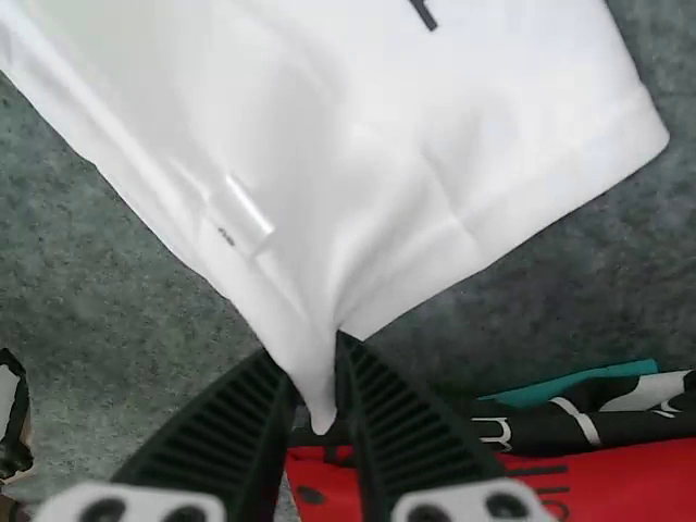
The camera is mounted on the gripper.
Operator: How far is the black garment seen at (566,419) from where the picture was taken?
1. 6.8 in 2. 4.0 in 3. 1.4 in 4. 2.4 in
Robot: 1. 6.8 in
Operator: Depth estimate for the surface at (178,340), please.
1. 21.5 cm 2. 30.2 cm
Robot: 1. 21.5 cm
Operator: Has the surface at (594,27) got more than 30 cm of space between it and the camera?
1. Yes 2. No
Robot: 2. No
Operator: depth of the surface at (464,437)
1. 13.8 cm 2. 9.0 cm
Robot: 2. 9.0 cm
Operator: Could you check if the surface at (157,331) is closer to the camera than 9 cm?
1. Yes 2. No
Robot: 2. No
